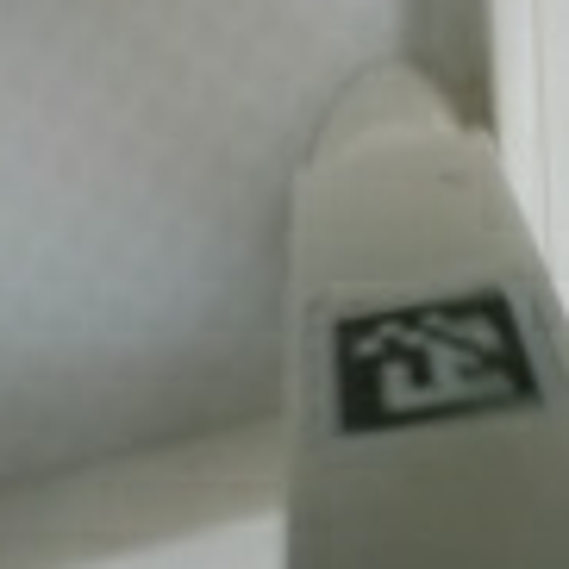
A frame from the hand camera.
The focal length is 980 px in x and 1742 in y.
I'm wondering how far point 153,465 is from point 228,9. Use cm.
~5.2 cm
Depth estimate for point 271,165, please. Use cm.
~19.2 cm
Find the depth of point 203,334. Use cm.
~19.8 cm
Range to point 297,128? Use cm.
~19.0 cm
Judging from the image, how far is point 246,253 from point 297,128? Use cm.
~1.7 cm
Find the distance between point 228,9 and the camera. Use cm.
~18.7 cm
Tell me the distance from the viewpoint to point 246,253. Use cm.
~19.5 cm
